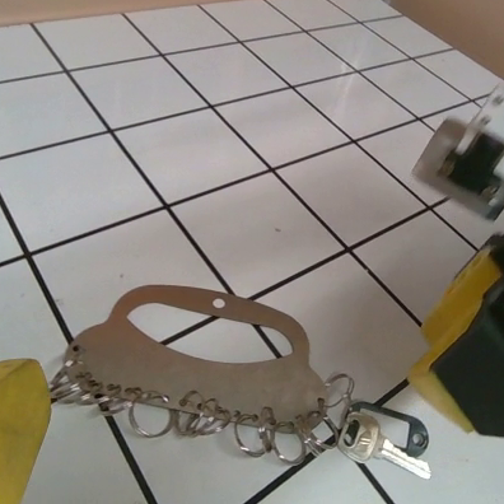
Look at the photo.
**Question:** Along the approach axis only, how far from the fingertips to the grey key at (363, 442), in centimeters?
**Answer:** 12 centimeters.

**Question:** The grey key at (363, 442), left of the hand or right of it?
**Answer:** Right.

